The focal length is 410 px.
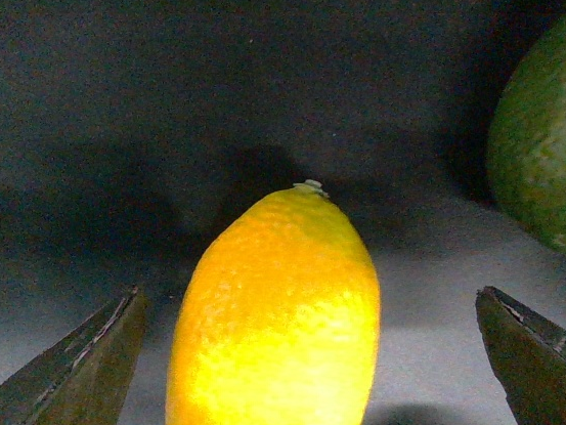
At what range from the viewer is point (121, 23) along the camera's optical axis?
0.400ft

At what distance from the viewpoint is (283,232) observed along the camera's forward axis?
0.291 ft

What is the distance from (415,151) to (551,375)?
2.91 inches

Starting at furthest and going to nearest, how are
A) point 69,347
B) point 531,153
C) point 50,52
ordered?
point 50,52 > point 531,153 > point 69,347

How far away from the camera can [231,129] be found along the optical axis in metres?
0.125

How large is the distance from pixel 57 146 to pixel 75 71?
2.4 centimetres

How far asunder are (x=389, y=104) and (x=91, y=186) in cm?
9.6

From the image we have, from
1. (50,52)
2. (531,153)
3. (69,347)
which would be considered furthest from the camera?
(50,52)

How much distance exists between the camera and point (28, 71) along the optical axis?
0.120 m

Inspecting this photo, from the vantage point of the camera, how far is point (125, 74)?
0.122 metres

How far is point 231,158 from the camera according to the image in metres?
0.125

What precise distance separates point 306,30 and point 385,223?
66 mm

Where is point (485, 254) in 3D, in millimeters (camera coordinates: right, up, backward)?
(66, -14, -133)

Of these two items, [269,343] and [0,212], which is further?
[0,212]

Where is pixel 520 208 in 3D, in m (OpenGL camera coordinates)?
(0.059, 0.001, -0.102)

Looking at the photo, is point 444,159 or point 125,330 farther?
point 444,159

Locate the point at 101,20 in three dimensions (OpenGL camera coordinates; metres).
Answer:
(-0.055, 0.058, -0.121)

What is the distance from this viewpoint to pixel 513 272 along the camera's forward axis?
134 mm

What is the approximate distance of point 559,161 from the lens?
91 mm

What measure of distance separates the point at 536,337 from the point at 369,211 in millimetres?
59

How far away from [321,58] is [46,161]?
0.296 ft

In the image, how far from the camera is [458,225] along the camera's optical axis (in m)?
0.132
